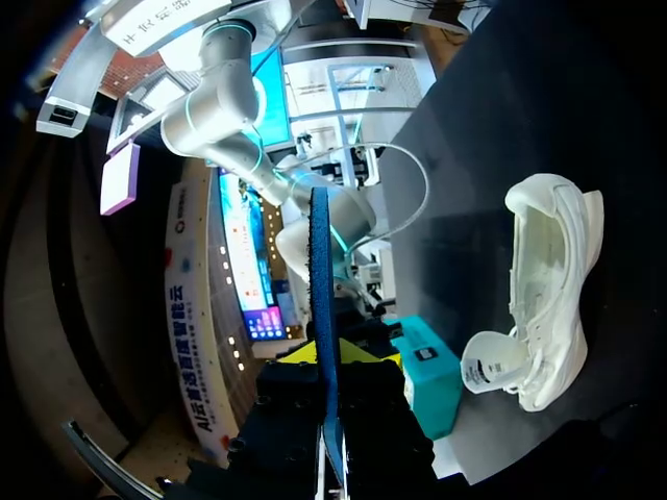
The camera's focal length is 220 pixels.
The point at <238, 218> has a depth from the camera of 5.9 m.
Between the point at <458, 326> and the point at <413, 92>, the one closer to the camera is the point at <458, 326>.
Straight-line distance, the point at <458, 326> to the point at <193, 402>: 6.3 m.
